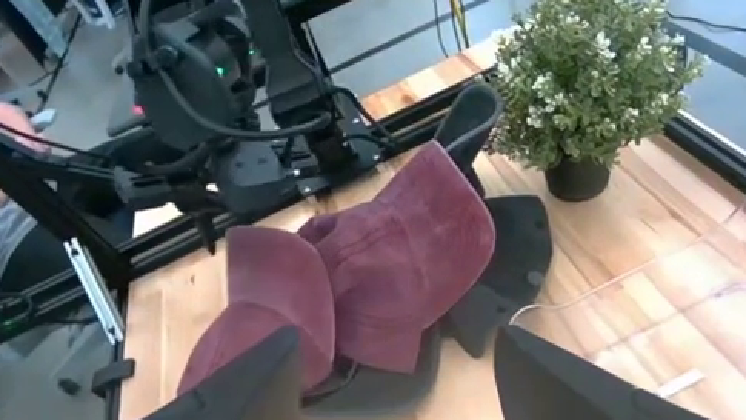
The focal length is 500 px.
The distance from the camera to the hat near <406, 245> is 455 millimeters.
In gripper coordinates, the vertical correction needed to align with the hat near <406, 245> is 90 millimeters down.
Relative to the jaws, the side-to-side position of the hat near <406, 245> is 36 millimeters right.
